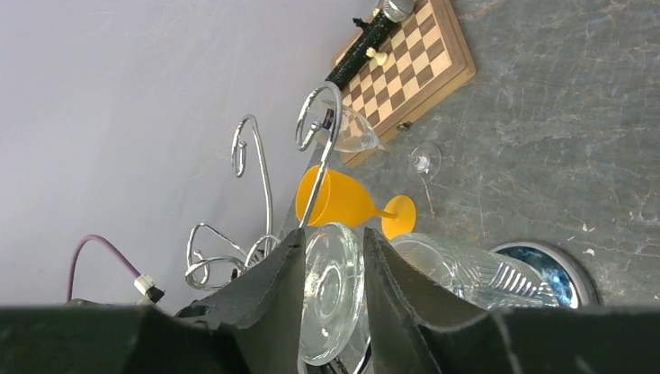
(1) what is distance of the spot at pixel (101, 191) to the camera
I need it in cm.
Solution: It's about 78.0 cm away.
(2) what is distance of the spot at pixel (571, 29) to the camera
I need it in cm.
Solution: It's about 45.8 cm away.
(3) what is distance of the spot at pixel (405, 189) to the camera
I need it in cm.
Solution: It's about 61.9 cm away.
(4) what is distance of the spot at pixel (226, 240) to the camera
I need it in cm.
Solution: It's about 94.3 cm away.
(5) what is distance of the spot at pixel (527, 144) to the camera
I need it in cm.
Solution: It's about 46.8 cm away.
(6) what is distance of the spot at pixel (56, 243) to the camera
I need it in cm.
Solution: It's about 77.9 cm away.
